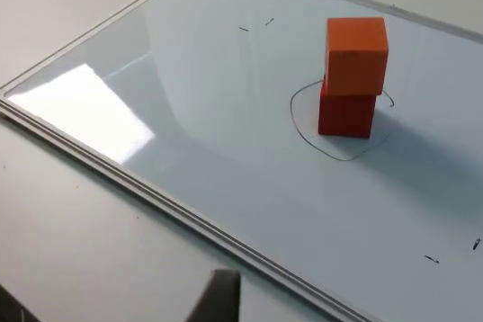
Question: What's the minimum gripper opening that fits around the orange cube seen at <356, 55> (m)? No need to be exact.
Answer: 0.05 m.

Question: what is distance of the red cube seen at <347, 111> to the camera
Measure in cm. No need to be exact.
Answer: 51 cm.

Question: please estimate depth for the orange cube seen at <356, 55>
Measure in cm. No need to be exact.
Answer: 46 cm.

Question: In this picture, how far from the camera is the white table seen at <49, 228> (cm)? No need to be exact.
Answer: 49 cm.

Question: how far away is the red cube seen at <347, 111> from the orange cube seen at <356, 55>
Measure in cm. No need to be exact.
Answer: 6 cm.

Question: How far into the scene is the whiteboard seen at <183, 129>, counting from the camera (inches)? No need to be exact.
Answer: 22 in.

